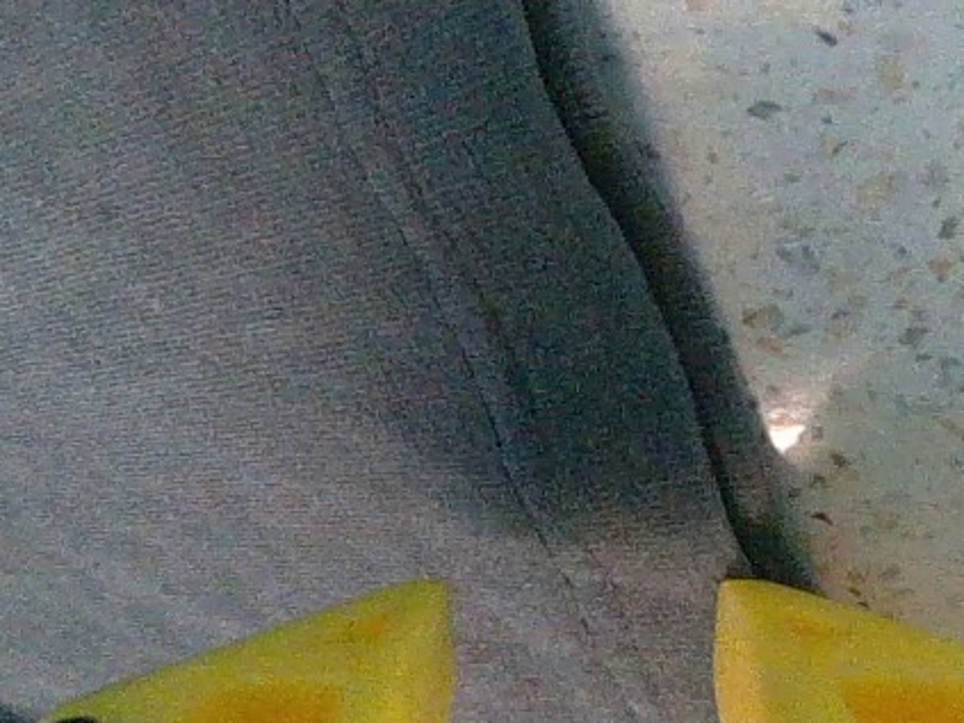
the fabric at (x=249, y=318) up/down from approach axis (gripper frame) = 2.4 centimetres up
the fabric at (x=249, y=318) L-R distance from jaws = 3.8 centimetres left
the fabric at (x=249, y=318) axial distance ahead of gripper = 2.3 centimetres
